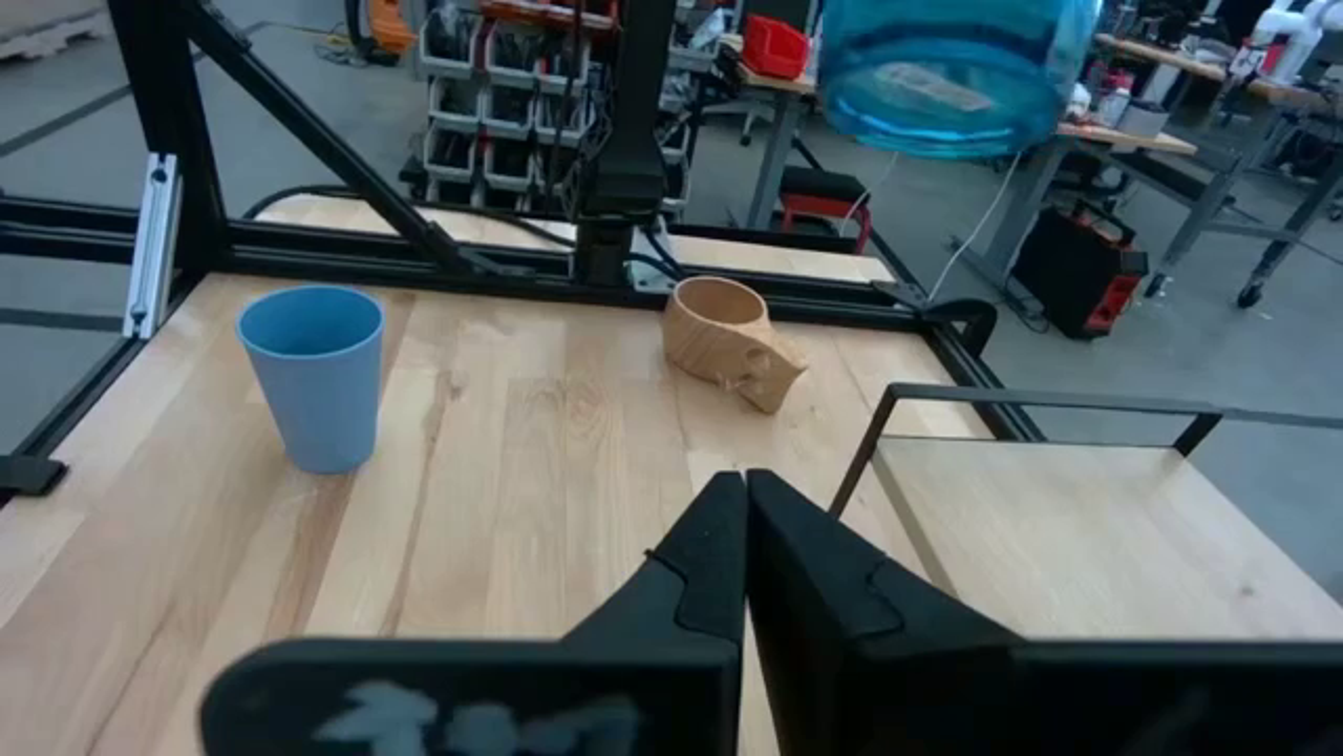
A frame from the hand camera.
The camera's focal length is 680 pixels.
Prompt: I'm curious how wide the wooden mug seen at 725,345 is. Report lengths in inches.
Response: 3.5

Prompt: In this picture, how far from the camera is the blue cup seen at 309,328 (inches)?
Response: 17.5

Prompt: What's the distance from my viewpoint to the teal tumbler seen at 949,72 (inches)?
Response: 6.7

Prompt: Tell me the distance from the viewpoint to the wooden mug seen at 725,345. Report lengths in inches.
Response: 22.9

Prompt: How far does the blue cup seen at 309,328 extend at its longest (inches)?
Response: 4.8

